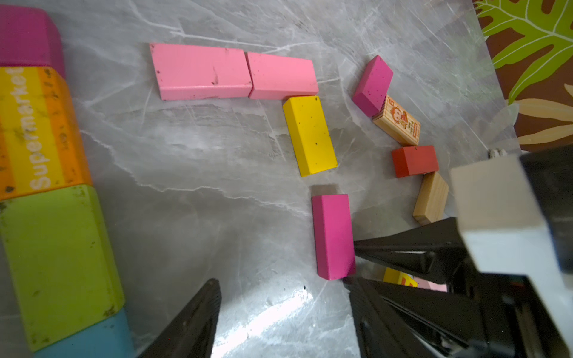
Straight-line range from the fingertips to the yellow block at column 315, row 154: 98 millimeters.
Straight-line range from the fingertips to the red block at column 414, row 159: 203 millimeters.
Straight-line range from the fingertips to the magenta block at column 331, row 206: 81 millimeters.
